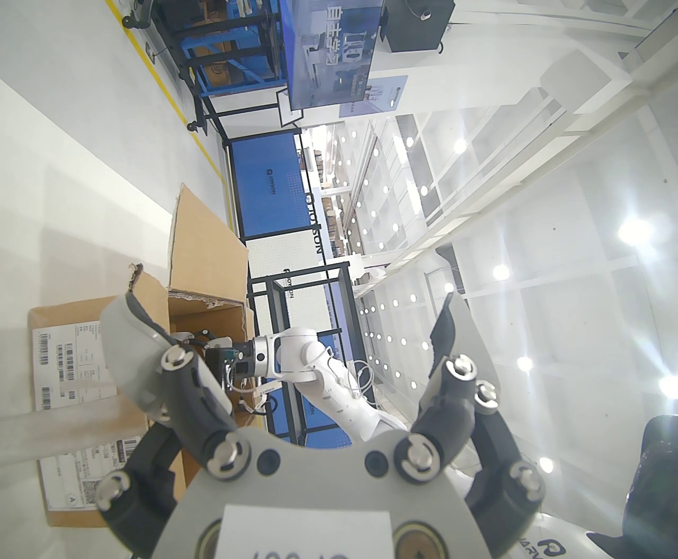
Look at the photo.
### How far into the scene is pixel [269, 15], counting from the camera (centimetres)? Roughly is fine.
186

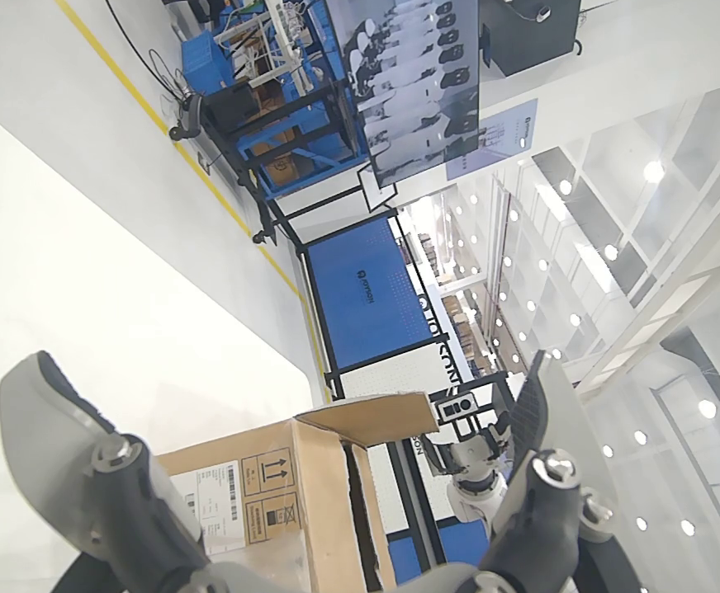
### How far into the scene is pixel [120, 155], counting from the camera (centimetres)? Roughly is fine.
169

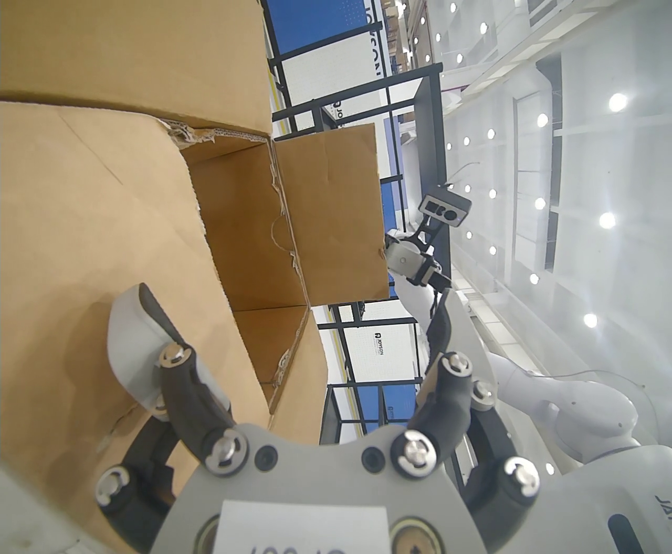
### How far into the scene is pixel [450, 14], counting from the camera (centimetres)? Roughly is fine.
333

